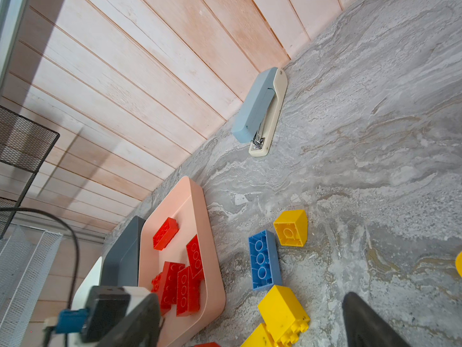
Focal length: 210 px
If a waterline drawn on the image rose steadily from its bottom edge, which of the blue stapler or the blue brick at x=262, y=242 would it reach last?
the blue stapler

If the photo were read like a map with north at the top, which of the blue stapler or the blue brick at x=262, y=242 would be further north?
the blue stapler

